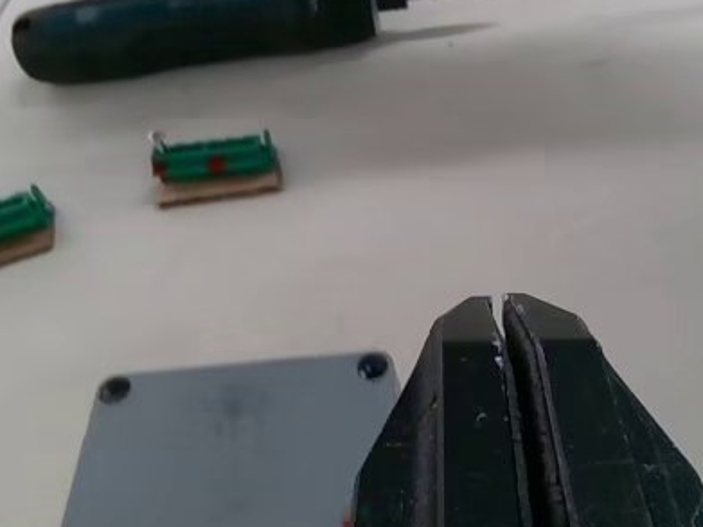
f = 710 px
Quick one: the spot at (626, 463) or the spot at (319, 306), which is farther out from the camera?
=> The spot at (319, 306).
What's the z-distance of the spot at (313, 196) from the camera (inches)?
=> 11.0 in.
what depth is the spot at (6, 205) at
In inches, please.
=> 11.0 in.
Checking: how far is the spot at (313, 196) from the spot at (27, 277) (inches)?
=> 4.3 in.
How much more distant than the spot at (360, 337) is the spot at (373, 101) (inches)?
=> 3.2 in.
